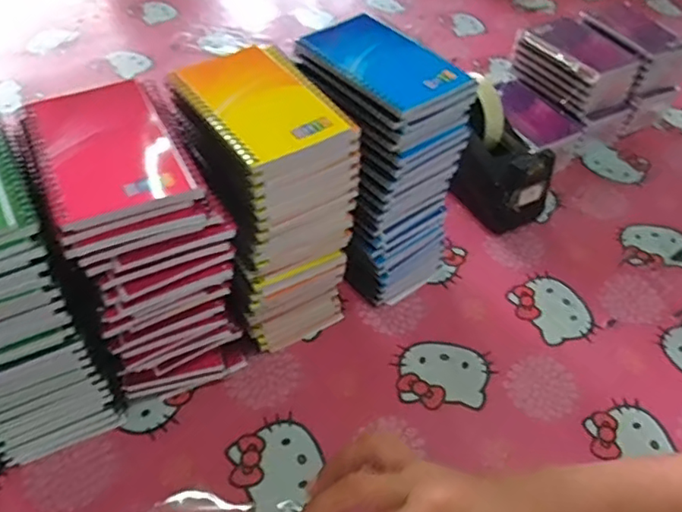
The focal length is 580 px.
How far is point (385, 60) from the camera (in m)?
0.471
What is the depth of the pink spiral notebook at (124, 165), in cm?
39.1
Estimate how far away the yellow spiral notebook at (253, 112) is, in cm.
43.2
